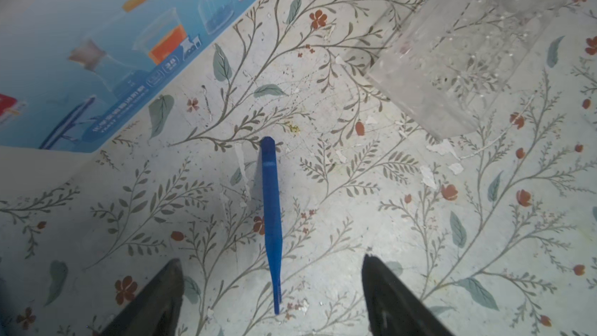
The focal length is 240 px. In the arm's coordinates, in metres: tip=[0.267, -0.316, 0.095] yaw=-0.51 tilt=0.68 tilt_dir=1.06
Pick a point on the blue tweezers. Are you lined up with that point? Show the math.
Blue tweezers: pixel (271, 216)
Where the gripper would land if lowered vertically: (270, 237)
Gap right in the image ≈ 0.000 m
Gap up in the image ≈ 0.013 m
Image right, in the arm's axes = (cos(yaw), sin(yaw)) = (cos(-0.51), sin(-0.51)) = (0.873, -0.488)
Image up, in the arm's axes = (-sin(yaw), cos(yaw)) = (0.488, 0.873)
Move = gap right * image right + gap up * image up = 0.000 * (0.873, -0.488) + 0.013 * (0.488, 0.873) = (0.006, 0.011) m
Target = tip + move = (0.267, -0.316) + (0.006, 0.011) = (0.273, -0.305) m
Distance to move = sqrt(0.006^2 + 0.011^2) = 0.013 m
Lined up (within 0.02 m)? 0.013 < 0.02, so yes
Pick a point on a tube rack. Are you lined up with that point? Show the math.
Tube rack: pixel (465, 44)
Where the gripper would land if lowered vertically: (270, 237)
Gap right in the image ≈ 0.165 m
Gap up in the image ≈ 0.142 m
Image right, in the arm's axes = (cos(yaw), sin(yaw)) = (cos(-0.51), sin(-0.51)) = (0.873, -0.488)
Image up, in the arm's axes = (-sin(yaw), cos(yaw)) = (0.488, 0.873)
Move = gap right * image right + gap up * image up = 0.165 * (0.873, -0.488) + 0.142 * (0.488, 0.873) = (0.213, 0.043) m
Target = tip + move = (0.267, -0.316) + (0.213, 0.043) = (0.480, -0.273) m
Distance to move = sqrt(0.213^2 + 0.043^2) = 0.217 m
Lined up (within 0.02 m)? 0.217 >= 0.02, so no
